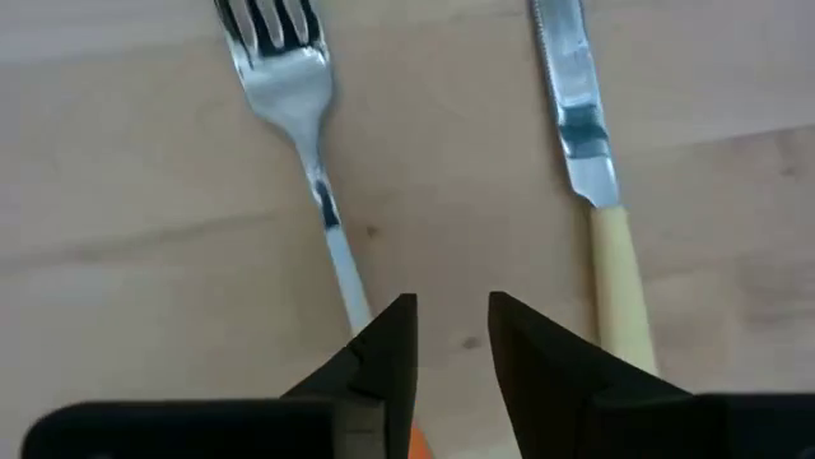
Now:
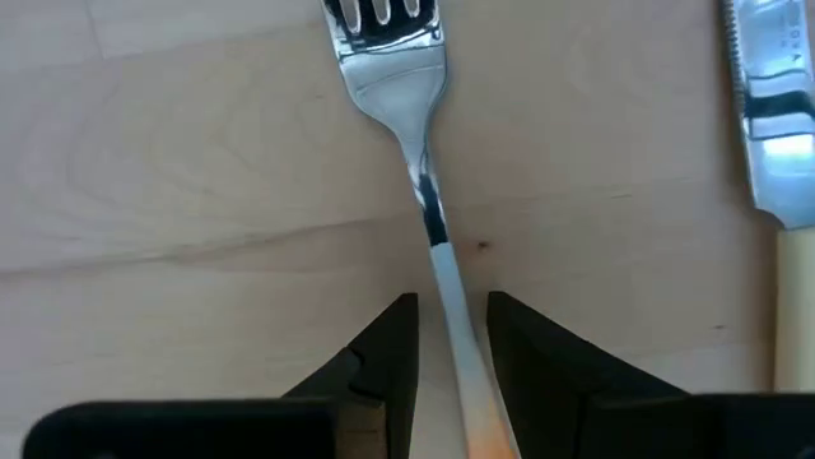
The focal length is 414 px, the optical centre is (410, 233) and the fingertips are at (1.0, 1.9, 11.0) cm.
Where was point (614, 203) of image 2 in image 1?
[470, 192]
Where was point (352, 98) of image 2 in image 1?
[251, 107]
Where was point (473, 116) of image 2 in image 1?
[355, 123]
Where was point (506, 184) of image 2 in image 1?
[386, 178]
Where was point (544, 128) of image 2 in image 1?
[413, 132]
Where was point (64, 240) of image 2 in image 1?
out of view
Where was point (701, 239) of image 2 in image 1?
[537, 219]
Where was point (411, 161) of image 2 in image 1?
[308, 162]
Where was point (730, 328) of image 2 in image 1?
[563, 291]
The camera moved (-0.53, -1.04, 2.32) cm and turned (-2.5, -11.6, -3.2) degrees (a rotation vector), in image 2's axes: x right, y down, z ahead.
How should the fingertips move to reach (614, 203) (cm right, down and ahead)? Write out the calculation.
Match in image 1: (470, 192)
Lens distortion: small
With the camera's turn undone = (470, 192) rotated by (2.5, 11.6, 3.2) degrees = (563, 177)
Disparity in x = 563 − 614 = -51 px
Pixels from centre = 563 − 410 = 153 px
Depth = (focal length × move right − pixels from centre × move ahead) / disparity = (414 × (-0.53) − 153 × 2.32) / (-51) = (-219.42 − 354.96) / (-51) = -574.38 / (-51) = 11.3 cm
Right of the camera = (x − centre x) × depth / focal length = (614 − 410) × 11.3 / 414 = 5.6 cm
Down from the camera = (y − centre y) × depth / focal length = (203 − 233) × 11.3 / 414 = -0.8 cm
Offset = (right, down, depth) − fingertips = (5.6, -0.8, 11.3) − (1.0, 1.9, 11.0) = (4.6, -2.7, 0.3) cm
Is that point where the fingertips would close? no
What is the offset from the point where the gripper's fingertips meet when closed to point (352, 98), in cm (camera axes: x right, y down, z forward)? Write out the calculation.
Match in image 1: (251, 107)
Lens distortion: small
With the camera's turn undone = (251, 107) rotated by (2.5, 11.6, 3.2) degrees = (347, 88)
Disparity in y = 88 − 98 = -10 px
Pixels from centre = 88 − 233 = -145 px
Depth = (focal length × move down − pixels from centre × move ahead) / disparity = (414 × (-1.04) − (-145) × 2.32) / (-10) = (-430.56 − (-336.4)) / (-10) = -94.16 / (-10) = 9.4 cm
Right of the camera = (x − centre x) × depth / focal length = (352 − 410) × 9.4 / 414 = -1.3 cm
Down from the camera = (y − centre y) × depth / focal length = (98 − 233) × 9.4 / 414 = -3.1 cm
Offset = (right, down, depth) − fingertips = (-1.3, -3.1, 9.4) − (1.0, 1.9, 11.0) = (-2.3, -5.0, -1.6) cm
Is that point where the fingertips would close? no
